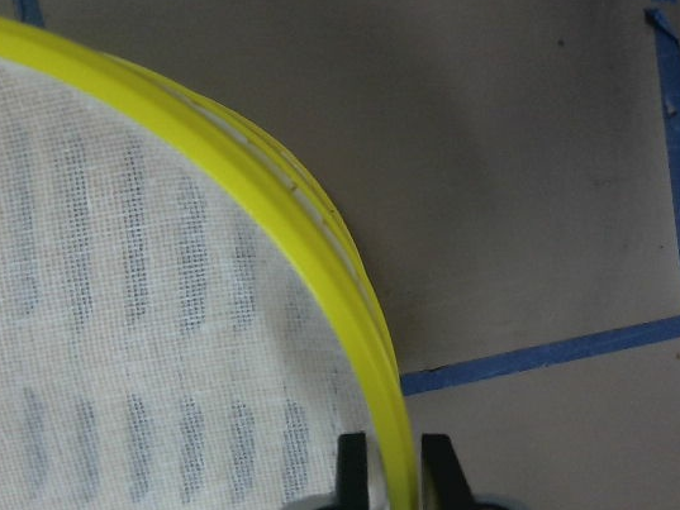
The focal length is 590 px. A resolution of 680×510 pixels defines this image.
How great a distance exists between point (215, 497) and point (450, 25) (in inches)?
7.33

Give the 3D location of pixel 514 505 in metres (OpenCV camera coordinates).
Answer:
(0.033, 0.048, 0.111)

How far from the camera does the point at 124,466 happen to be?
0.16 m

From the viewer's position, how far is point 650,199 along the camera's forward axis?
0.24 metres

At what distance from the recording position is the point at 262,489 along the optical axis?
0.16m

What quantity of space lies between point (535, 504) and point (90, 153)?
236 millimetres

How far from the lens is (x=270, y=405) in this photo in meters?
0.16

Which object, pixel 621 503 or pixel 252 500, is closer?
pixel 252 500

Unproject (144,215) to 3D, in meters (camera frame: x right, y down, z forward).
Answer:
(-0.050, -0.010, 0.151)

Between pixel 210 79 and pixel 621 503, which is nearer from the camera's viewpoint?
pixel 210 79

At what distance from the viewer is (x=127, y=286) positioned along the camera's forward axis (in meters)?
0.15

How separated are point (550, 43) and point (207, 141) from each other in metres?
0.17

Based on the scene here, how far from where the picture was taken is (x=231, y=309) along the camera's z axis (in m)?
0.15

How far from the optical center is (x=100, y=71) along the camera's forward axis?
0.369 feet

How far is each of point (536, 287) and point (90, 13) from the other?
207mm

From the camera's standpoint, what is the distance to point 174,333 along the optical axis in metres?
0.16

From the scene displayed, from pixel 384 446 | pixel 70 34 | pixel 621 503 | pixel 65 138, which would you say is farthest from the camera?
pixel 621 503

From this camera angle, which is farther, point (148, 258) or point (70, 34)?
point (70, 34)

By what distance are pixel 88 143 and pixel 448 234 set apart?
0.477 ft

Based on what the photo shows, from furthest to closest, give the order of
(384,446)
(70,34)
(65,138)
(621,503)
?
(621,503) > (70,34) > (65,138) > (384,446)

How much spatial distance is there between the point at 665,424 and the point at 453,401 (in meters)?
0.10

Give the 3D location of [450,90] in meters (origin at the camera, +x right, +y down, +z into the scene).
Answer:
(0.044, -0.065, 0.233)

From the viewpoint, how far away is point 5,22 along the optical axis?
11.6 cm
